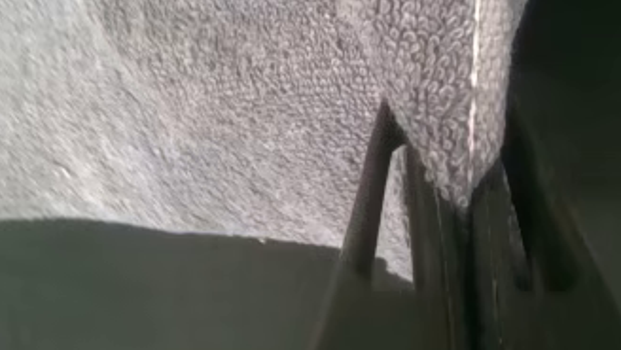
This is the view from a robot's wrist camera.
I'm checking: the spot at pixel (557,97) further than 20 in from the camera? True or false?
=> false
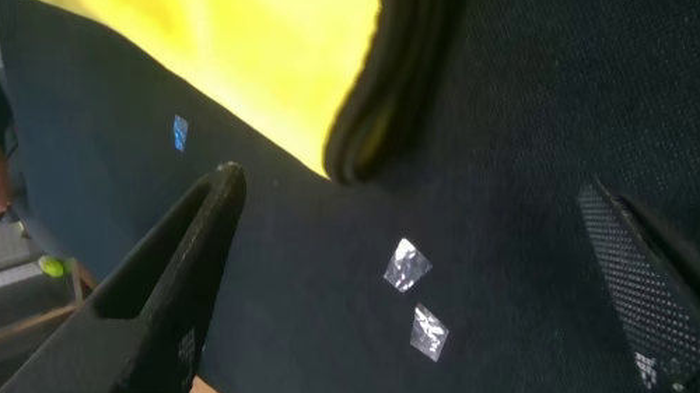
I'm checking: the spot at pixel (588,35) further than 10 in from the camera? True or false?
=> false
